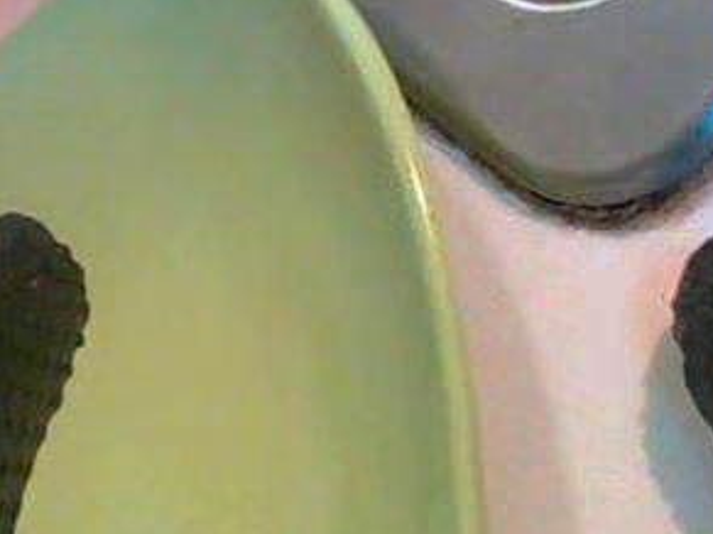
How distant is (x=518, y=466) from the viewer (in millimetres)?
123

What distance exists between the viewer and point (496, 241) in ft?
0.428

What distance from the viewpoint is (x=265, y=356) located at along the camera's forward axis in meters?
0.143

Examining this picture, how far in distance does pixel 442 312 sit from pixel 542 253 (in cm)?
2.2

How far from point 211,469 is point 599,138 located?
72 millimetres

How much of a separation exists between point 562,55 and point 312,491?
0.212 feet

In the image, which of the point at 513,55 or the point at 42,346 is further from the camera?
the point at 513,55

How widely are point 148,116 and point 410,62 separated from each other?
5.3 centimetres

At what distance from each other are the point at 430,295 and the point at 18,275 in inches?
1.78

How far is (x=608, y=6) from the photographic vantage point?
0.126 m

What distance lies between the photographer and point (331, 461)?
0.130 metres

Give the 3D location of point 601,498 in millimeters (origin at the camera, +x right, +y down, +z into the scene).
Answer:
(27, 26, 116)

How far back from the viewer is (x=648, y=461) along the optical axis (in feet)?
0.374

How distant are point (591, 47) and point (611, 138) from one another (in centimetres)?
1.3

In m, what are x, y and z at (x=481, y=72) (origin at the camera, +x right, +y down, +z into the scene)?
(0.017, -0.026, 0.135)

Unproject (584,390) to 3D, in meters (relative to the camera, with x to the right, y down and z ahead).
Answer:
(0.026, 0.014, 0.120)

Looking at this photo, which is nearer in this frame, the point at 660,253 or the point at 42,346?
the point at 42,346

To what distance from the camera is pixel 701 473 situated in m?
0.111

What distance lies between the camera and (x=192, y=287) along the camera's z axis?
0.517 feet

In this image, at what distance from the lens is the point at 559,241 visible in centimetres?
12.5
